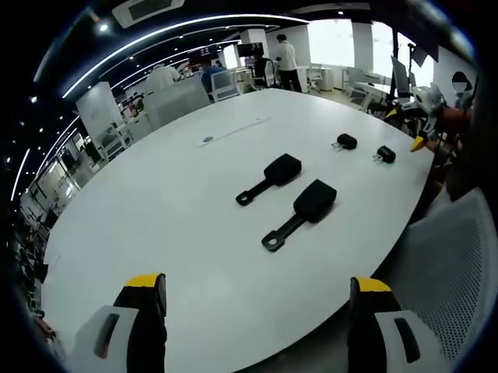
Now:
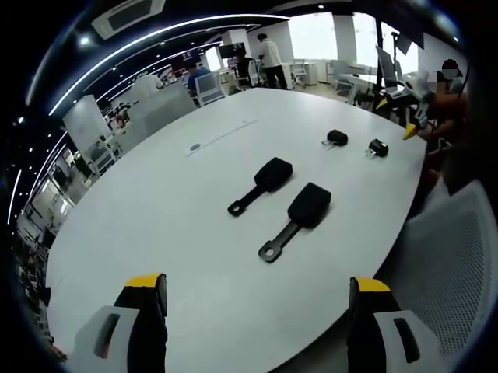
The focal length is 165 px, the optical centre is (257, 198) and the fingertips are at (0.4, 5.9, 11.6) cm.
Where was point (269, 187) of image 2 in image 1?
[278, 181]
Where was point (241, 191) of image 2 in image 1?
[251, 183]
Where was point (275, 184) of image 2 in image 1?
[284, 179]
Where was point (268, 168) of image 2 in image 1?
[278, 163]
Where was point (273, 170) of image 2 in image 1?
[283, 165]
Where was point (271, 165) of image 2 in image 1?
[281, 160]
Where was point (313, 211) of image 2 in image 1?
[318, 206]
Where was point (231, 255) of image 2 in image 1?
[235, 242]
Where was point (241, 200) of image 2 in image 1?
[250, 191]
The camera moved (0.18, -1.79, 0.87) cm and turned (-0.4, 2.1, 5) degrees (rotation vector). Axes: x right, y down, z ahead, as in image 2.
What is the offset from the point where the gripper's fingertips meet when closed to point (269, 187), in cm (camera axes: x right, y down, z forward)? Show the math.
Same point in image 1: (278, 181)
Lens distortion: small
Corrected for the turn = (278, 181) rotated by (0.4, -2.1, -5) degrees = (270, 178)
Disparity in y = 178 - 187 = -9 px, too small to triangulate
Depth ≈ 31.7 cm
Right of the camera = (x - centre x) * depth / focal length = (269 - 257) * 31.7 / 165 = 2.3 cm
Down from the camera = (y - centre y) * depth / focal length = (187 - 198) * 31.7 / 165 = -2.1 cm
Offset = (right, down, depth) - fingertips = (2.3, -2.1, 31.7) - (0.4, 5.9, 11.6) = (1.9, -8.0, 20.1) cm
Would the fingertips close on that exact spot? no
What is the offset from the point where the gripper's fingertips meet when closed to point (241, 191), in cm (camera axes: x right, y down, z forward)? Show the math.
Same point in image 1: (251, 183)
Lens distortion: small
Corrected for the turn = (251, 183) rotated by (0.4, -2.1, -5) degrees = (244, 183)
Disparity in y = 183 - 191 = -8 px, too small to triangulate
Depth ≈ 34.3 cm
Right of the camera = (x - centre x) * depth / focal length = (241 - 257) * 34.3 / 165 = -3.3 cm
Down from the camera = (y - centre y) * depth / focal length = (191 - 198) * 34.3 / 165 = -1.5 cm
Offset = (right, down, depth) - fingertips = (-3.3, -1.5, 34.3) - (0.4, 5.9, 11.6) = (-3.7, -7.4, 22.7) cm
Would the fingertips close on that exact spot? no
